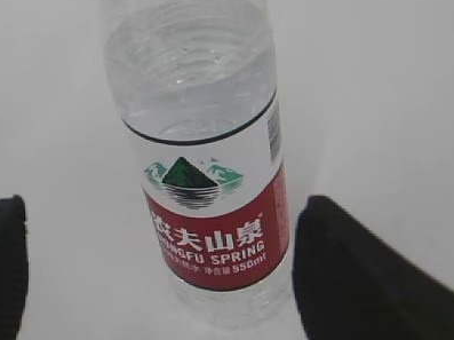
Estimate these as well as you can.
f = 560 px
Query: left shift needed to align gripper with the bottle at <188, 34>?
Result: No
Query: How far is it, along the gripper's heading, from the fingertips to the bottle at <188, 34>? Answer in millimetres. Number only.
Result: 86
